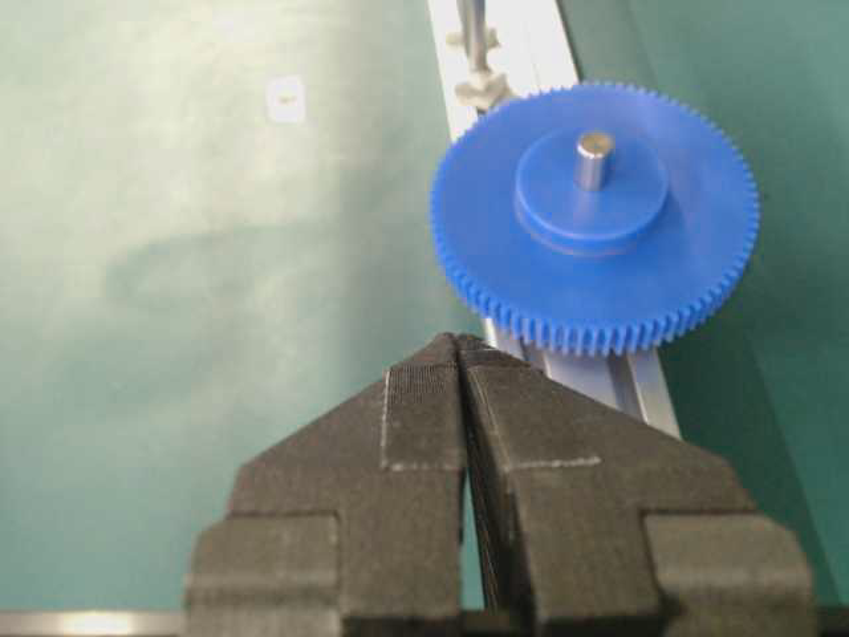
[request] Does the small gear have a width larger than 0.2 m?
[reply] no
